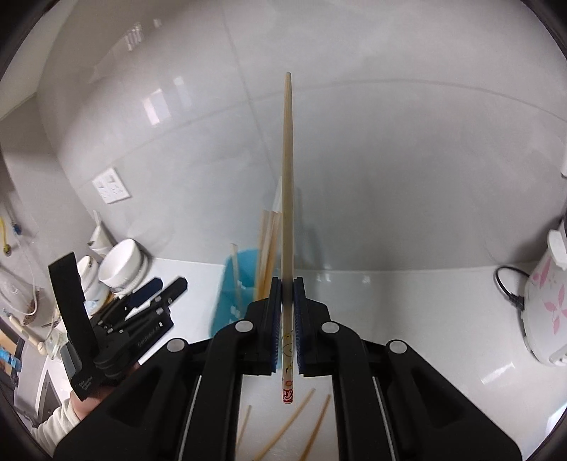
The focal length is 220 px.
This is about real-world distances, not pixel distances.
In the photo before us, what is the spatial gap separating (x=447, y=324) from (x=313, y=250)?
0.29m

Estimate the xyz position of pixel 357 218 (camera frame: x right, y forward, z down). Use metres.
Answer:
(0.108, 0.330, -0.019)

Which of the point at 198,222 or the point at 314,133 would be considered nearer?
the point at 314,133

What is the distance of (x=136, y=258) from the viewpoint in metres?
0.55

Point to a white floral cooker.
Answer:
(546, 312)

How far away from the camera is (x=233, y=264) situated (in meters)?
0.35

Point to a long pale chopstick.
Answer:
(287,184)

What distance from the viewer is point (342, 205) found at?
321 mm

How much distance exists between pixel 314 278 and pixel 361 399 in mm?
399

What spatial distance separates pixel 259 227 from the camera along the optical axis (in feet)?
1.31

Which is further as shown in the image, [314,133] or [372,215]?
[372,215]

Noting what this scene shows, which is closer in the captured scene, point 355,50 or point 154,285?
point 355,50

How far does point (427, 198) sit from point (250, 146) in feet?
0.87

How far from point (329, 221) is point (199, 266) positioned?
1.255ft

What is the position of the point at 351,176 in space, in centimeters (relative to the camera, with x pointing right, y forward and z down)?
(8.6, 28.2, -7.4)

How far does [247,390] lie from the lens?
29.3 cm

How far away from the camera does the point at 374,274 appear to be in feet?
1.33

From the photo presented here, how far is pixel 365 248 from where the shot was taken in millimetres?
371

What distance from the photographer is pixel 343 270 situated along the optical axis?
1.405 feet
